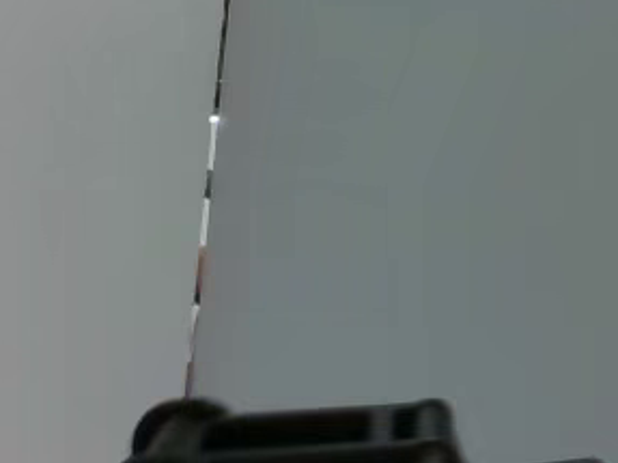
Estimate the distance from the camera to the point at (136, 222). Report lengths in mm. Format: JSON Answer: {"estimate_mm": 864}
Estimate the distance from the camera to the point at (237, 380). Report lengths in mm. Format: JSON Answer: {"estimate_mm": 839}
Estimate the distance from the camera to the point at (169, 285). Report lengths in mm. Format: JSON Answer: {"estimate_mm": 877}
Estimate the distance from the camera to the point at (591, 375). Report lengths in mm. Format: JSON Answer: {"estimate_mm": 596}
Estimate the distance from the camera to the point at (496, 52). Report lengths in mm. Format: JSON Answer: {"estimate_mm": 675}
